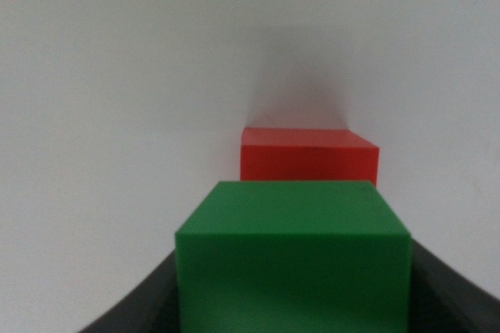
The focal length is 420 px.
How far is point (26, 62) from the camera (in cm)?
17.9
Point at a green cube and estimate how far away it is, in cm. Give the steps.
Pixel: (293, 252)
Endpoints: (176, 257), (411, 257)
Apparent size = 411 - 176 = 235 px
True size: about 5.1 cm
Depth = focal length * true size / apparent size = 420 * 5.1 / 235 = 9.1 cm
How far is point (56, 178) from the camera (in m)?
0.190
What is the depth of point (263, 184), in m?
0.138
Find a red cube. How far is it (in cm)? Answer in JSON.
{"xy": [309, 154], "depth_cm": 14.8}
